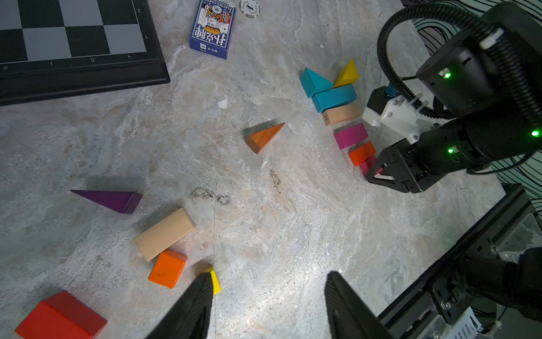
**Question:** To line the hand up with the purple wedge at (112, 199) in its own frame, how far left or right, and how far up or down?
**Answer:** Left: 17.5 cm; down: 3.4 cm.

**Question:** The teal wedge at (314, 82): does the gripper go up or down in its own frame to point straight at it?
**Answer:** Up.

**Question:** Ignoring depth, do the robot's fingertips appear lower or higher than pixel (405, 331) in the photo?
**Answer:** Higher.

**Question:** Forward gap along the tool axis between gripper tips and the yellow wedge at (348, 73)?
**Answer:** Approximately 32.9 cm.

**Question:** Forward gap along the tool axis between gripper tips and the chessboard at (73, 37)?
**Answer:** Approximately 20.9 cm.

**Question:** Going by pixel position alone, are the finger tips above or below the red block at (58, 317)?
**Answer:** Above.

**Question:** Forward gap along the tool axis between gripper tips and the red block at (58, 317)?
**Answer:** Approximately 4.2 cm.

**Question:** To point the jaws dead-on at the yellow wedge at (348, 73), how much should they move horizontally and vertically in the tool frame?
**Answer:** Right: 15.1 cm; up: 8.3 cm.

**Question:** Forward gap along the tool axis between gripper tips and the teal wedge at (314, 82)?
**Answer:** Approximately 29.7 cm.

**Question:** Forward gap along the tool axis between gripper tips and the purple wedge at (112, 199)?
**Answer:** Approximately 11.6 cm.

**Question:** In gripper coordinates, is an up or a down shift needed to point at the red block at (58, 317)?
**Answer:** Down.

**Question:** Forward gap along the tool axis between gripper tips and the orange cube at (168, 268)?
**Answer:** Approximately 8.4 cm.

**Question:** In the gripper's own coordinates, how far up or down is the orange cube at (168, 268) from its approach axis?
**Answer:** Down: 9.9 cm.

